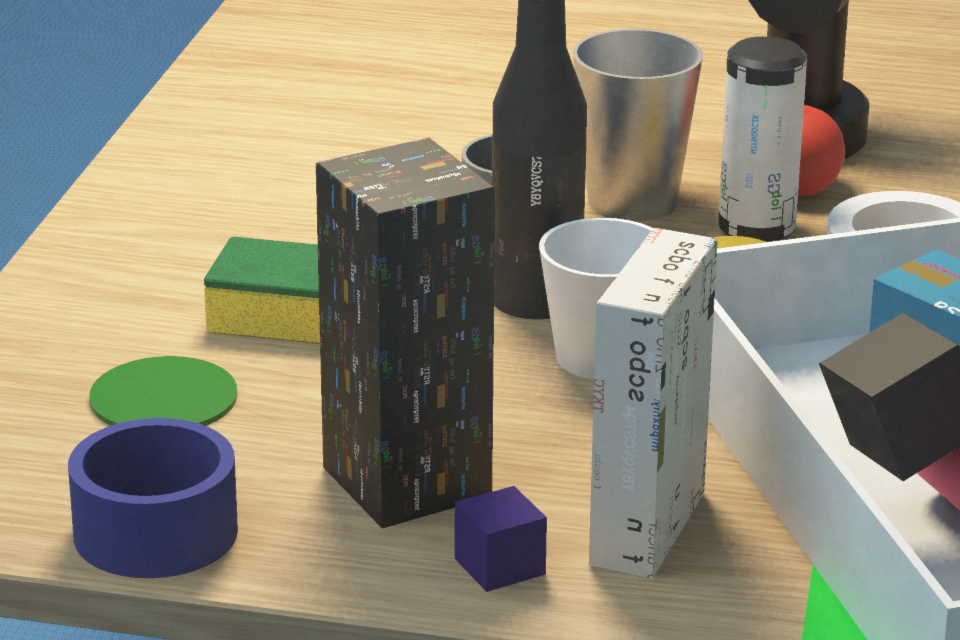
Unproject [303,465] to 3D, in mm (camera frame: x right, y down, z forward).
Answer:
(-103, 85, 1588)

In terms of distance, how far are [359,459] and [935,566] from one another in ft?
1.07

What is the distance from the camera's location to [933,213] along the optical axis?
1851mm

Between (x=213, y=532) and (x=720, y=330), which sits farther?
(x=720, y=330)

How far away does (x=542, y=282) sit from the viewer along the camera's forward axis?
173.8 centimetres

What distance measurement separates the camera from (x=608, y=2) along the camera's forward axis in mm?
2243

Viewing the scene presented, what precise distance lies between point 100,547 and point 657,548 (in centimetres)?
30.5

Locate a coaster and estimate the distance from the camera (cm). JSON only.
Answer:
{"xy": [164, 391], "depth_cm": 165.6}

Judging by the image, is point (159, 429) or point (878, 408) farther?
point (159, 429)

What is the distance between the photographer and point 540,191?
1.71 metres

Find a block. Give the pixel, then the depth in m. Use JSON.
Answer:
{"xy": [898, 395], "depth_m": 1.444}

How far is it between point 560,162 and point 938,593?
0.47 metres

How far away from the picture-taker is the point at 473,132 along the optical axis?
200.9 cm

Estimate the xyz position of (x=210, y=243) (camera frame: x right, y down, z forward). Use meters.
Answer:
(-0.183, -0.052, 1.844)

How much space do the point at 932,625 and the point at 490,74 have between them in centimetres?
86.1

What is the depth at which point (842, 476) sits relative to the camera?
1438 millimetres

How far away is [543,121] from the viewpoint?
1.69m

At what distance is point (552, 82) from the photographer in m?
1.68

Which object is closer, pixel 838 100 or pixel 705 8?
pixel 838 100
